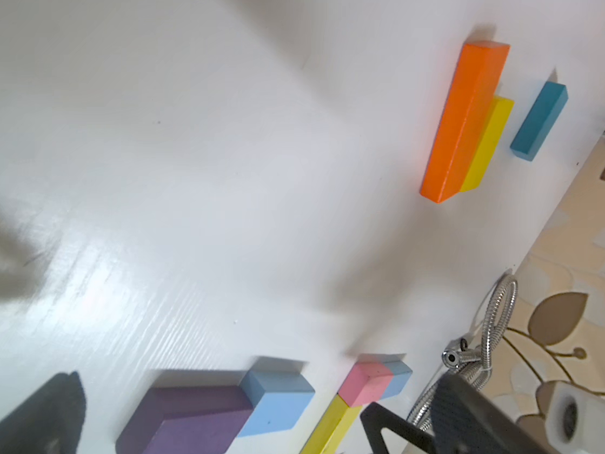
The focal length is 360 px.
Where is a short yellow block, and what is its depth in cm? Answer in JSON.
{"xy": [340, 415], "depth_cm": 29.2}
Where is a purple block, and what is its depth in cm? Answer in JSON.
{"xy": [185, 424], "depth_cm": 15.1}
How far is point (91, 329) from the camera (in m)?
0.121
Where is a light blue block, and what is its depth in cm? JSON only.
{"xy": [279, 393], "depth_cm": 19.8}
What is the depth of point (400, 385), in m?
0.360
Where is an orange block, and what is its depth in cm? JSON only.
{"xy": [481, 63], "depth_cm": 19.4}
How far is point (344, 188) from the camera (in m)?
0.180
